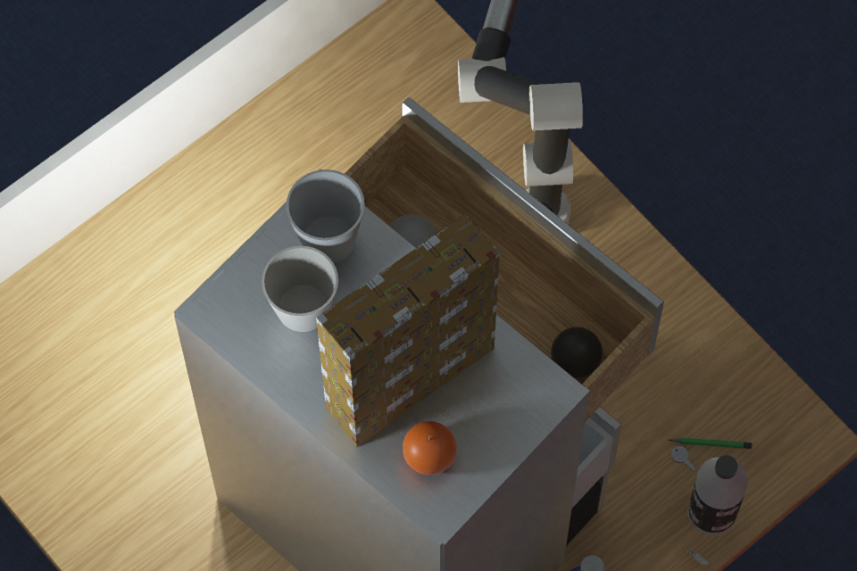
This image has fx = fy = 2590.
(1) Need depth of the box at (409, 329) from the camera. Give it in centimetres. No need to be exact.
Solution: 281
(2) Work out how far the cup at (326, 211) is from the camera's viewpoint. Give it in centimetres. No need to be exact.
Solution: 312
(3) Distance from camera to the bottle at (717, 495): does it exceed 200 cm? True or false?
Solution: True.
